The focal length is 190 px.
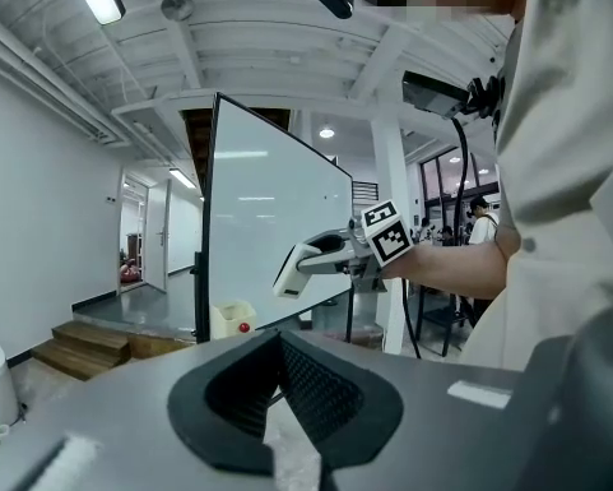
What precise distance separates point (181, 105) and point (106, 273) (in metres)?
2.581

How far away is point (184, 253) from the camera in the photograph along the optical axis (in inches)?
147.39

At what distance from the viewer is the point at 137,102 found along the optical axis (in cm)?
125.8

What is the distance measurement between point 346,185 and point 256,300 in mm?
1077

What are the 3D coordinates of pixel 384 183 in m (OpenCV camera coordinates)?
(0.837, -0.653, 1.962)

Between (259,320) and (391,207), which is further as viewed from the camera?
(259,320)

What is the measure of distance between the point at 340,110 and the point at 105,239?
3591 mm

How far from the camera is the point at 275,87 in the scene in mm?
1620

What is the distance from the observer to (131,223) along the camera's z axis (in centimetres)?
304.5

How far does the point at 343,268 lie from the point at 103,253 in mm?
3329

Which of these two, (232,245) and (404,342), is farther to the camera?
(404,342)

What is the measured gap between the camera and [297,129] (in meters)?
2.162

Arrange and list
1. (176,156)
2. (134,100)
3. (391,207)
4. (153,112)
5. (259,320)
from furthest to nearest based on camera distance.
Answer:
(176,156) → (153,112) → (134,100) → (259,320) → (391,207)

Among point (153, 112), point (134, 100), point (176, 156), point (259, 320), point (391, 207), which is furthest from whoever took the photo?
point (176, 156)

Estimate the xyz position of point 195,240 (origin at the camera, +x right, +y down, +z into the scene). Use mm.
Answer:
(-2542, -106, 3968)

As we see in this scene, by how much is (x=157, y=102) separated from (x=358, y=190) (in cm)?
694.2

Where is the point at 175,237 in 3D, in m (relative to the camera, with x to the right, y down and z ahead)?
(-2.703, -0.145, 3.415)

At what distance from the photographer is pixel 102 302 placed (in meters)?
1.722

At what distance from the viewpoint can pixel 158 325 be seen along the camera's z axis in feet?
5.133

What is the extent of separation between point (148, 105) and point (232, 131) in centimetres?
183.4

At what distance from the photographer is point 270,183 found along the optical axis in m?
0.764

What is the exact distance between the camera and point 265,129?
73.2cm
